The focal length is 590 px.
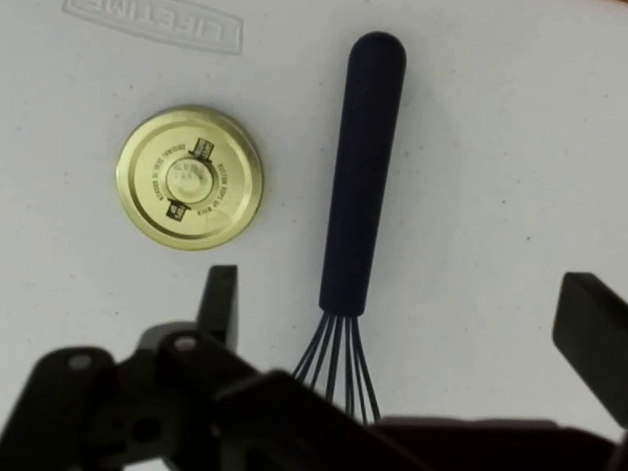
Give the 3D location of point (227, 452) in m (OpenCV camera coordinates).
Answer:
(-0.014, 0.035, 0.095)

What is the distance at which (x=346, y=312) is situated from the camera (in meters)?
0.271

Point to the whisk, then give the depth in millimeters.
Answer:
(361, 182), 256 millimeters

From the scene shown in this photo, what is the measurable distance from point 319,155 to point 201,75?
64 millimetres

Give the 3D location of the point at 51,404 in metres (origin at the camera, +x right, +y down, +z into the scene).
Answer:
(-0.042, 0.027, 0.094)

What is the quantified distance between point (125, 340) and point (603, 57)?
263 mm

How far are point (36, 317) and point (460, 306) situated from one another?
212 mm

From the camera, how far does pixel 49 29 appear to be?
0.250m

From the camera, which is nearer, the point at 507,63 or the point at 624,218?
the point at 507,63

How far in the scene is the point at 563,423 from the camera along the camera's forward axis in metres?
0.333

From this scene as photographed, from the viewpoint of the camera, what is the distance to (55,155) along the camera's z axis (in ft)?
0.874

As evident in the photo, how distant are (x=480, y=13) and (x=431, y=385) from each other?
18.5 cm

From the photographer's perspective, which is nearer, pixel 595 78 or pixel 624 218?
pixel 595 78

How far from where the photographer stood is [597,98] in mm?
273

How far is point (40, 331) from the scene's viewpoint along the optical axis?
0.961ft

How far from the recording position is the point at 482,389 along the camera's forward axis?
12.48 inches

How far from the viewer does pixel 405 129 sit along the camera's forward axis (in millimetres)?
271

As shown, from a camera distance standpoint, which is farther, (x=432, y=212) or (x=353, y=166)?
(x=432, y=212)
